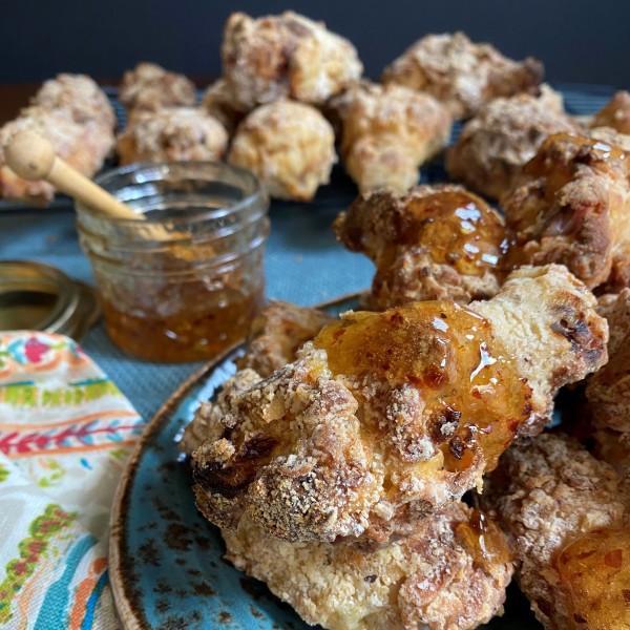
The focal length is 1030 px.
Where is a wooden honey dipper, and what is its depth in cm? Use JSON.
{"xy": [60, 174], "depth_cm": 33.2}
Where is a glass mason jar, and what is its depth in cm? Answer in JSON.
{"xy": [180, 258], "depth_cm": 35.5}
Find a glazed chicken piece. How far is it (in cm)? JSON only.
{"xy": [394, 412], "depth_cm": 20.7}
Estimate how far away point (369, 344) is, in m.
0.215
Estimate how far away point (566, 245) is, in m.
0.246
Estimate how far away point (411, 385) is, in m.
0.209
